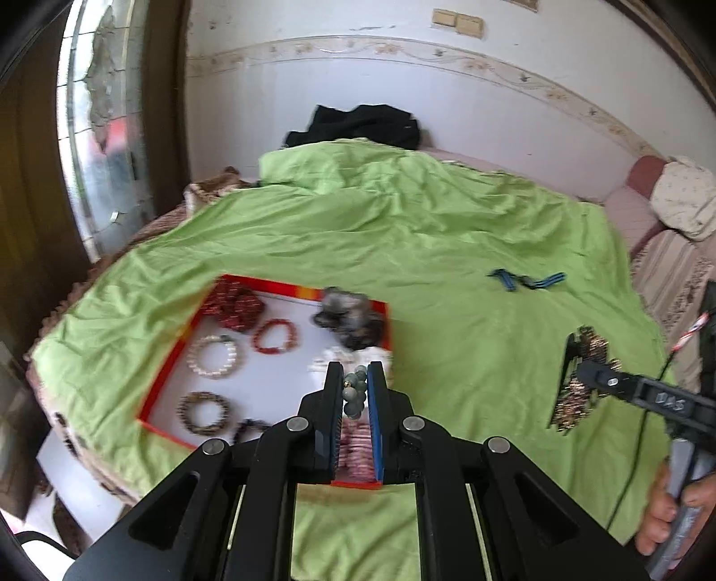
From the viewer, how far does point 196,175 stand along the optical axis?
1.04 metres

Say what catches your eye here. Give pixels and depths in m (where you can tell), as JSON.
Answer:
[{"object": "green bed", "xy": [448, 268], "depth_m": 0.545}, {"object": "grey bead bracelet", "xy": [354, 396]}]

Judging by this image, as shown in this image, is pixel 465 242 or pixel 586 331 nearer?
pixel 586 331

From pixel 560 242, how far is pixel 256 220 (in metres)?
0.79

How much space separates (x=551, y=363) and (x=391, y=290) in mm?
320

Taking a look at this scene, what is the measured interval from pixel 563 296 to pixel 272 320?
63.3 centimetres

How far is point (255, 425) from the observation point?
25.4cm

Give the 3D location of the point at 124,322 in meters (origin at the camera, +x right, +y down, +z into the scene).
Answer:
(-0.359, 0.037, 0.313)

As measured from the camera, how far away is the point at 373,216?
64.3 centimetres

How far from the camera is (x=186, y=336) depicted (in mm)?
314

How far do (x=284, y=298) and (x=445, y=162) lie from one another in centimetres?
55.9

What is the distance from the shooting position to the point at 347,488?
0.22m

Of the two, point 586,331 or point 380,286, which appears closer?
point 586,331

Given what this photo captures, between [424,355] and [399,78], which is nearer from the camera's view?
[424,355]

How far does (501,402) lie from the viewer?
32.0 cm

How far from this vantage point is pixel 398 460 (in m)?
0.07

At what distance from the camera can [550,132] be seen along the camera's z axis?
65.0 centimetres

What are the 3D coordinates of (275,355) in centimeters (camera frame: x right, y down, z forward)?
(-10.2, 7.3, 33.5)
